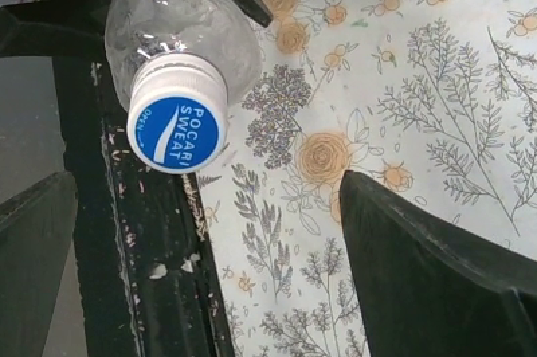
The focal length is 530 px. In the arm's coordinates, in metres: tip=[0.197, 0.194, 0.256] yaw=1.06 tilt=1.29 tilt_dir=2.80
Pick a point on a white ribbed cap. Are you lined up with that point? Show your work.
White ribbed cap: pixel (177, 106)
Spot straight below the gripper: (395, 261)
Gap right in the image ~ -0.004 m
Gap up in the image ~ 0.021 m
Image right, in the arm's axes = (cos(yaw), sin(yaw)) = (cos(1.06), sin(1.06)) = (0.489, 0.872)
Image up, in the arm's axes = (-sin(yaw), cos(yaw)) = (-0.872, 0.489)
Move = gap right * image right + gap up * image up = -0.004 * (0.489, 0.872) + 0.021 * (-0.872, 0.489) = (-0.020, 0.007) m
Goal = tip + move = (0.197, 0.194) + (-0.020, 0.007) = (0.177, 0.201) m
Distance to move = sqrt((-0.020)**2 + 0.007**2) = 0.021 m
Lined up (within 0.02 m)? 0.021 >= 0.02, so no
